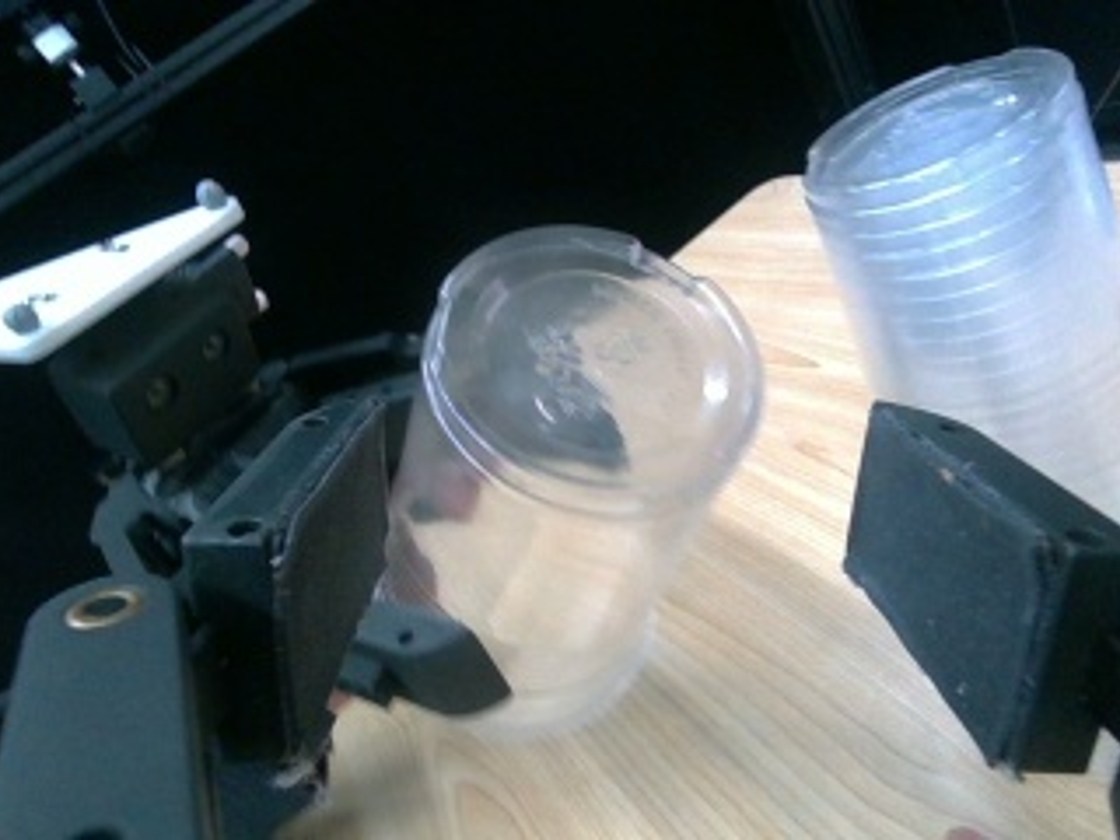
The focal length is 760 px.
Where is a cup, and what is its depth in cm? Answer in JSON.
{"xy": [589, 393], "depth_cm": 10.9}
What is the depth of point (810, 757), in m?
0.255
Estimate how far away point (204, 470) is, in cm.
19.5
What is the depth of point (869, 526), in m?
0.098
